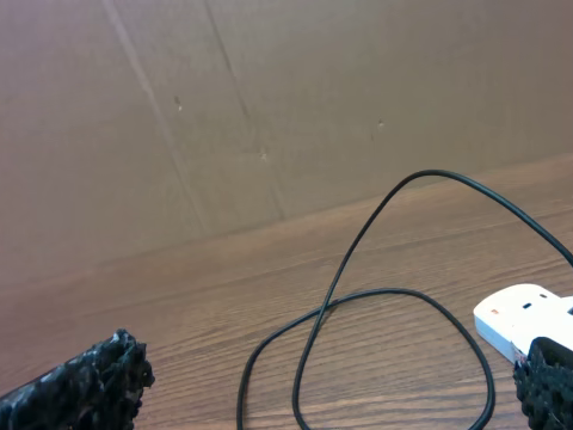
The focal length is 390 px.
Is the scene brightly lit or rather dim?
Rather dim
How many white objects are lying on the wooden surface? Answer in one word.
One
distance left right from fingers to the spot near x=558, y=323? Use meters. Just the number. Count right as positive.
0.136
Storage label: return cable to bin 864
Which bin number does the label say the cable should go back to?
Bin 864
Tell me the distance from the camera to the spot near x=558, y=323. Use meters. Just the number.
0.241
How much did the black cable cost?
The photo can't tell that
